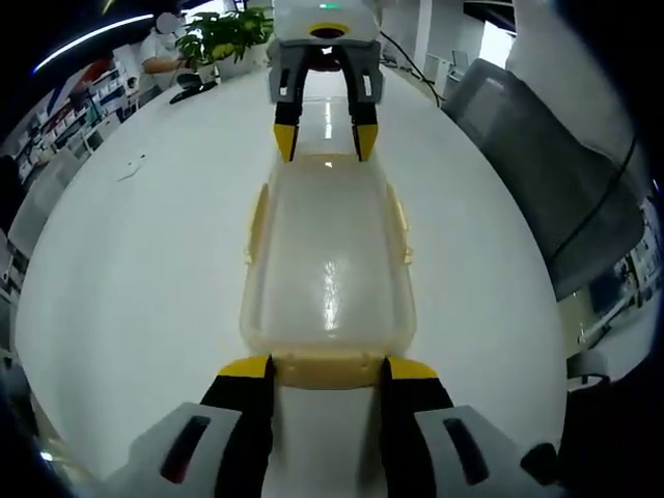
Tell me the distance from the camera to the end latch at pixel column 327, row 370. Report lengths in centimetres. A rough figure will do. That's 11 cm.
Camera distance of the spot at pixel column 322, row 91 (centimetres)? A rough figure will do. 36 cm from the camera.
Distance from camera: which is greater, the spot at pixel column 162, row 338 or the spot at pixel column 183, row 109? The spot at pixel column 183, row 109 is deeper.
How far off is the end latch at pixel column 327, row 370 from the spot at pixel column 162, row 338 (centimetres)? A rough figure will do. Around 13 cm.
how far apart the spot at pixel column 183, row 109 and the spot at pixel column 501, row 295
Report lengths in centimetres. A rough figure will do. About 72 cm.
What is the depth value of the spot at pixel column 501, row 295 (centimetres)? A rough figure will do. Close to 14 cm.
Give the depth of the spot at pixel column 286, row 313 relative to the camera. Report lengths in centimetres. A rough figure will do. Roughly 13 cm.
